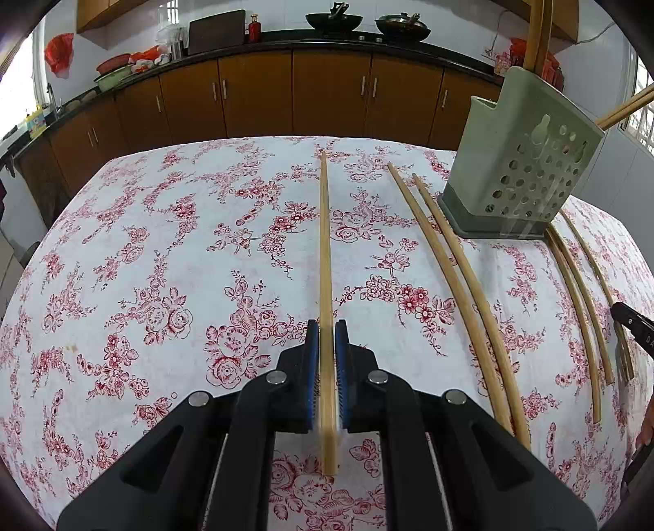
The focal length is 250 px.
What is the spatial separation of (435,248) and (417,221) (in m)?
0.031

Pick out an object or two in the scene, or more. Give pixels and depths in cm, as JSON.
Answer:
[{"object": "floral tablecloth", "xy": [163, 244], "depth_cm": 16.5}]

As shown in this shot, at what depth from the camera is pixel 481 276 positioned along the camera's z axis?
0.527 ft

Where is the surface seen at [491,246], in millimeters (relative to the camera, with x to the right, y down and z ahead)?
(141, -16, 181)

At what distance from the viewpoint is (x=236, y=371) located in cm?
11.4

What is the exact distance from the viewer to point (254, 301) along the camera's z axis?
0.463 ft

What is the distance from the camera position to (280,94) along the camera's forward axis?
1.049 m

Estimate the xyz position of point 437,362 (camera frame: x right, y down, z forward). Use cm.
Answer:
(6.0, 5.3, 12.1)

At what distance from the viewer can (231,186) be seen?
0.211m

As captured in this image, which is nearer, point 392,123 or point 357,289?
point 357,289

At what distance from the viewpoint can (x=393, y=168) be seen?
0.787 feet

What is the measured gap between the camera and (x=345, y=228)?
0.183 metres

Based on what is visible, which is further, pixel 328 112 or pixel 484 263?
pixel 328 112

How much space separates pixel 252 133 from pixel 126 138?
2.990 feet

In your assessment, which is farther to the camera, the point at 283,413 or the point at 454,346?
the point at 454,346

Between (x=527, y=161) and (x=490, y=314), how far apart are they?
4.51 inches

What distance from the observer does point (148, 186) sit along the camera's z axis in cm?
21.8

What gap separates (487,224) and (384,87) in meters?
1.203
